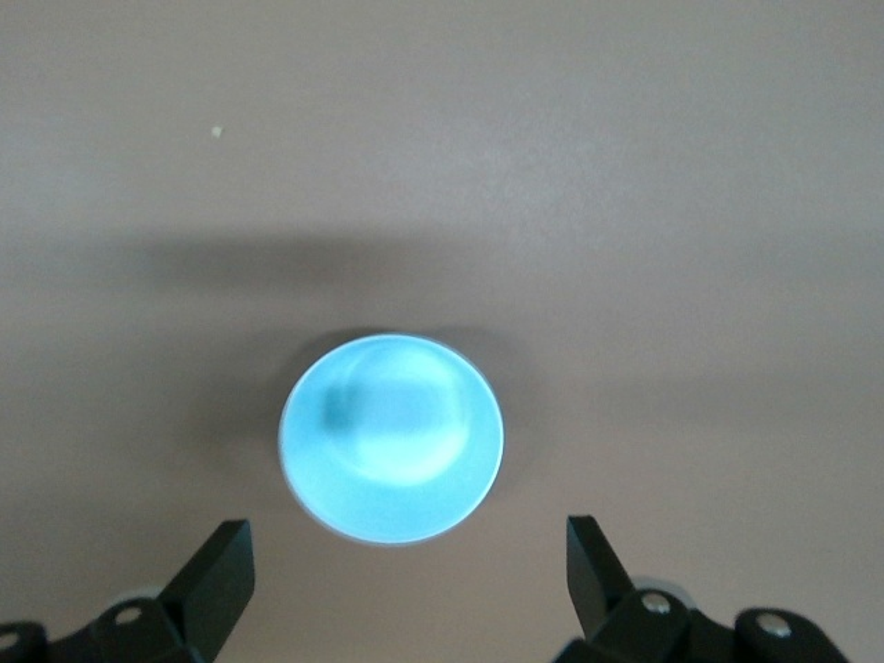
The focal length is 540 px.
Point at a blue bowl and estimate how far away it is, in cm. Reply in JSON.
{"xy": [391, 427], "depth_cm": 32.7}
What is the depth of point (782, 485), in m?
0.351
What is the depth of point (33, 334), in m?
0.306
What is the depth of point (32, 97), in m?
0.281
